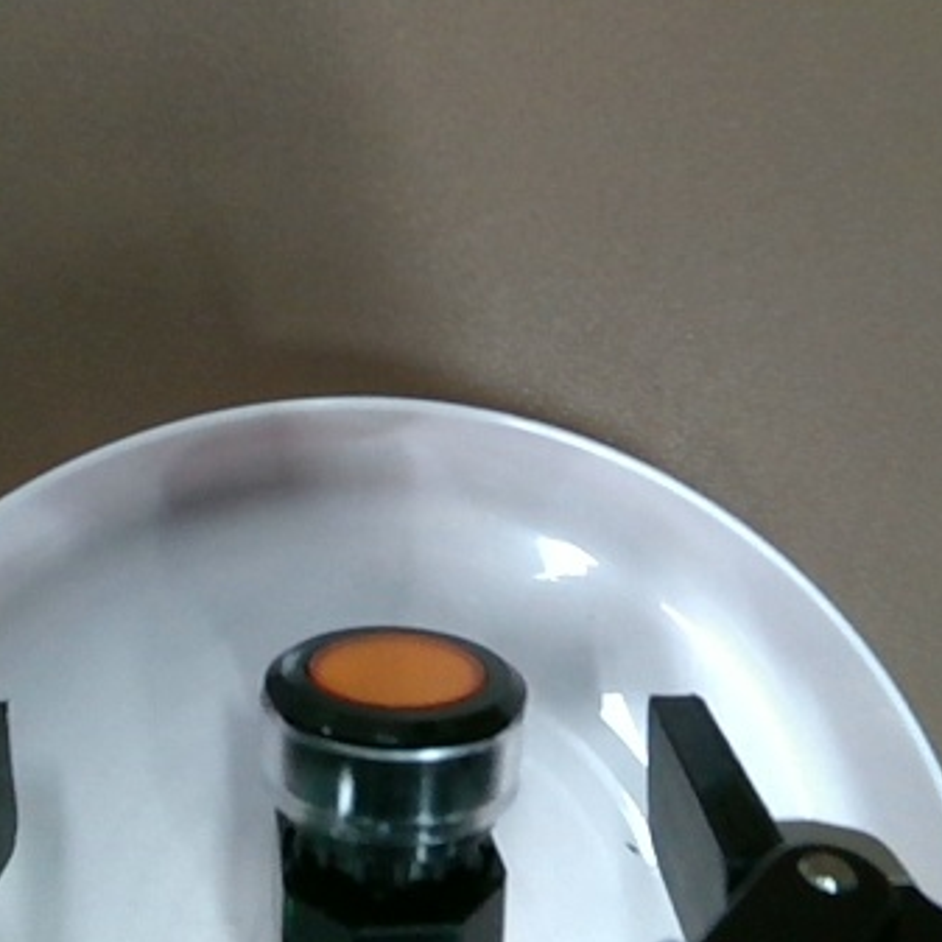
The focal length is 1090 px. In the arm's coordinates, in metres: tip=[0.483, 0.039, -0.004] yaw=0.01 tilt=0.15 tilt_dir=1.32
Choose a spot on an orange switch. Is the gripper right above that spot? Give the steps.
Orange switch: at (395, 728)
Going straight down, the gripper lands at: (329, 719)
Offset right in the picture ≈ 0.009 m
Offset up in the picture ≈ 0.012 m
Picture right, in the arm's axes = (cos(yaw), sin(yaw)) = (cos(0.01), sin(0.01)) = (1.000, 0.010)
Picture up, in the arm's axes = (-sin(yaw), cos(yaw)) = (-0.010, 1.000)
Move = offset right × picture right + offset up × picture up = 0.009 × (1.000, 0.010) + 0.012 × (-0.010, 1.000) = (0.009, 0.012) m
Goal = tip + move = (0.483, 0.039) + (0.009, 0.012) = (0.492, 0.051) m
Length of the move = √(0.009² + 0.012²) = 0.015 m
Lined up (within 0.02 m)? 0.015 < 0.02, so yes
